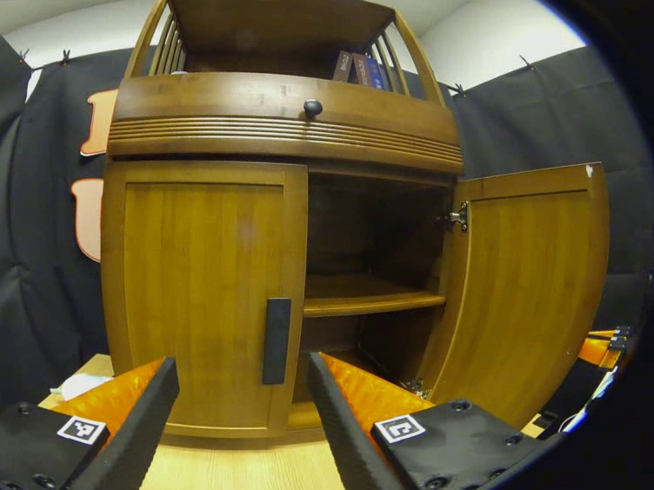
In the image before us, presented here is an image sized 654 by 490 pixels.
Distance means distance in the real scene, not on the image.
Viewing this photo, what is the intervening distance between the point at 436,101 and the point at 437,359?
0.500m

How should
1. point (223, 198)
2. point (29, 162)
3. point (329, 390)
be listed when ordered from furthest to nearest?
point (29, 162) > point (223, 198) > point (329, 390)

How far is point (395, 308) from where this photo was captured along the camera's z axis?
16.29 inches

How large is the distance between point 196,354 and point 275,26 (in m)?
0.899

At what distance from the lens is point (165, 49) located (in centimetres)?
40.3

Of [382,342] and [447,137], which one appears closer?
[447,137]

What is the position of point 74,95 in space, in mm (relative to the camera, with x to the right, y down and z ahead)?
(-881, -668, 567)

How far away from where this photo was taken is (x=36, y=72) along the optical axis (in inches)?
17.37

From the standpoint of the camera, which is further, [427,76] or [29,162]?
[29,162]

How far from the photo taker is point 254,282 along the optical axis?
0.345 metres

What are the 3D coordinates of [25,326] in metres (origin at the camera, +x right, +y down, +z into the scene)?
(-0.965, 0.349, 0.475)

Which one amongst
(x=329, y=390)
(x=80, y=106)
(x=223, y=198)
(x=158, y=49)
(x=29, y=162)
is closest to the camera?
(x=329, y=390)

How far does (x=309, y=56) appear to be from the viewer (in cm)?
70.9

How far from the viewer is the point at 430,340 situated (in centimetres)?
45.7

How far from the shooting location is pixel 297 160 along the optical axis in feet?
1.122

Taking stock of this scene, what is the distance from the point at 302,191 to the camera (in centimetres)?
35.4

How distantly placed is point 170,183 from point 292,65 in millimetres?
715

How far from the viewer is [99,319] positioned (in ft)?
2.262

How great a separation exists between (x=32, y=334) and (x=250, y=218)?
3.219ft

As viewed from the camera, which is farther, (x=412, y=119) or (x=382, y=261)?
(x=382, y=261)

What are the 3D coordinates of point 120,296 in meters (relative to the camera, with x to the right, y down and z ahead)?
(-0.262, 0.082, 0.283)

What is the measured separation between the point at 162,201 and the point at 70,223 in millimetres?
703

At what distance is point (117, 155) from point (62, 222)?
0.699 m
